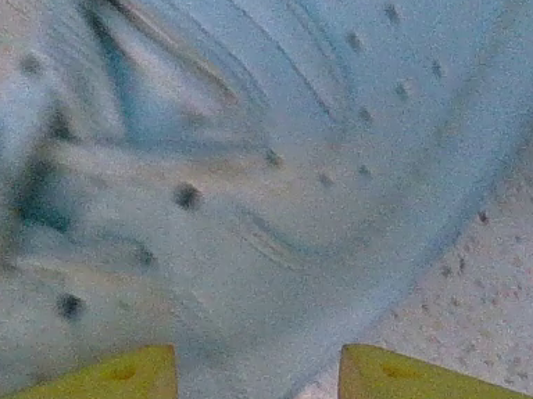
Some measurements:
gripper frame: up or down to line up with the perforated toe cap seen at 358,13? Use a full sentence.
In the gripper frame, the vertical direction toward the perforated toe cap seen at 358,13 is up.

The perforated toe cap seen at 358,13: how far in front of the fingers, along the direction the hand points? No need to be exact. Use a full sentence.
To be level with the perforated toe cap seen at 358,13, the gripper must still advance 1 cm.

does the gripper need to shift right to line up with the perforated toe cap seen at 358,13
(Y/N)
Y

